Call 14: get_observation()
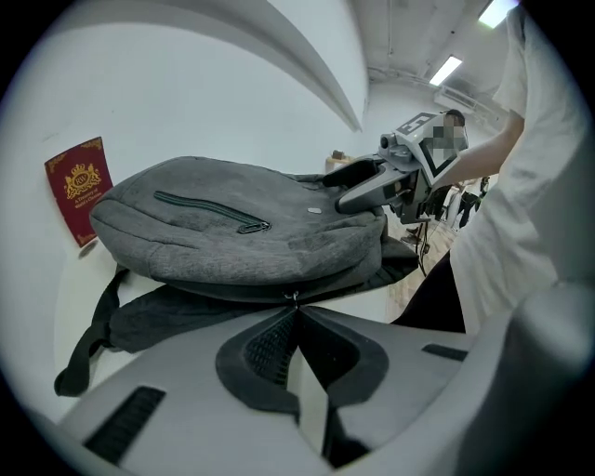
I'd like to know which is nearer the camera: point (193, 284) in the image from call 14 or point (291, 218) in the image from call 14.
point (193, 284) in the image from call 14
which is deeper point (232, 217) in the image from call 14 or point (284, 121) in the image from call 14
point (284, 121) in the image from call 14
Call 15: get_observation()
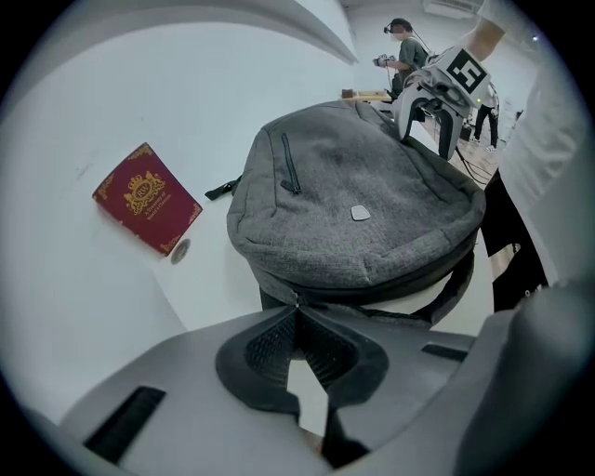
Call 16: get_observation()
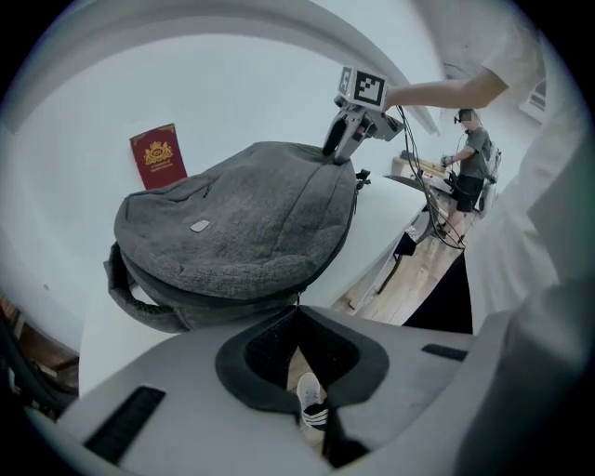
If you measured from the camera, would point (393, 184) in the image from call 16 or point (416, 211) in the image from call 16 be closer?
point (416, 211) in the image from call 16
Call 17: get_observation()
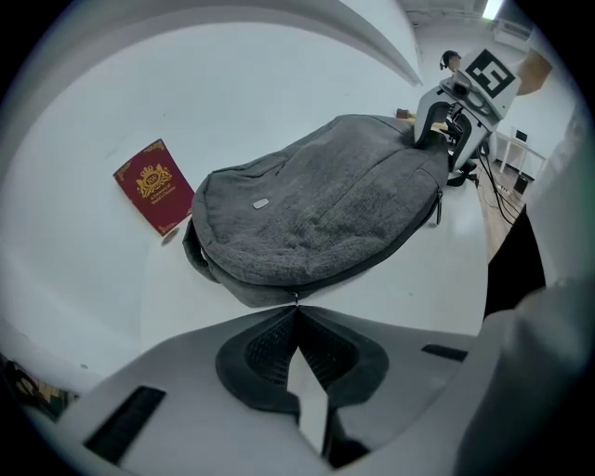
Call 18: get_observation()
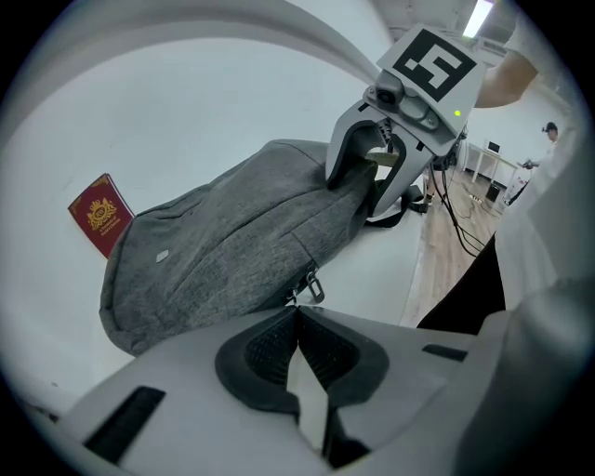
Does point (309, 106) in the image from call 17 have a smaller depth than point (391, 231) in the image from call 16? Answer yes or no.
no
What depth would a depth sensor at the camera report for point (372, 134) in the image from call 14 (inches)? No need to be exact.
roughly 108 inches
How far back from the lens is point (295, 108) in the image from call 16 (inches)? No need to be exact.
roughly 20 inches
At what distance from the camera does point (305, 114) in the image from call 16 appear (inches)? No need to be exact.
roughly 22 inches
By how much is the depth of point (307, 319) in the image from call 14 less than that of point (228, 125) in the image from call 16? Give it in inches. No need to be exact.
13 inches
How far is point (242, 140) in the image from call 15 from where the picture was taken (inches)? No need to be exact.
roughly 17 inches
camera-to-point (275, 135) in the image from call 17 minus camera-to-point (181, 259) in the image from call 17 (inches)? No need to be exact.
roughly 10 inches
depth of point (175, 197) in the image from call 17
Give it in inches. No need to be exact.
roughly 12 inches
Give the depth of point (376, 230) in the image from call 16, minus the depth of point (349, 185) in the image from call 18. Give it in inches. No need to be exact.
1 inch
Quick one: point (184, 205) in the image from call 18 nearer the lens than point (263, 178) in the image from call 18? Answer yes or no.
no
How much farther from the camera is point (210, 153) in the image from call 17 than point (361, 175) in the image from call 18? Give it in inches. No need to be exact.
8 inches
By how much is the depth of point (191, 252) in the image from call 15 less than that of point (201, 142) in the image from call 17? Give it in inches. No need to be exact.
3 inches
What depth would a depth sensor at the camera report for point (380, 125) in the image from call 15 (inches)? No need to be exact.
roughly 8 inches
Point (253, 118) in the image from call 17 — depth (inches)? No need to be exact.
roughly 15 inches
